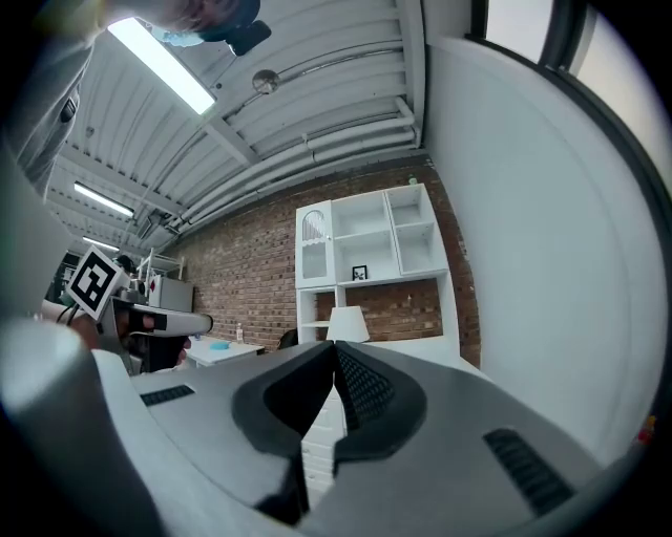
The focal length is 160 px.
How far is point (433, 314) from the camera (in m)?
1.056
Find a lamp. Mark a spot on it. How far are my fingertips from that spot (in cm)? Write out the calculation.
Where the fingertips would meet: at (327, 340), depth: about 10.7 cm
Lamp: at (347, 323), depth: about 72.0 cm
Forward = object depth - fingertip depth = 72.0 - 10.7 = 61.3 cm
Right of the fingertips: about 5.3 cm
Down from the fingertips: about 21.7 cm
Total distance = sqrt(forward^2 + right^2 + down^2) = sqrt(61.3^2 + 5.3^2 + 21.7^2) = 65.2 cm
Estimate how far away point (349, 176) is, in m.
1.559
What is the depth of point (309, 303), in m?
1.184
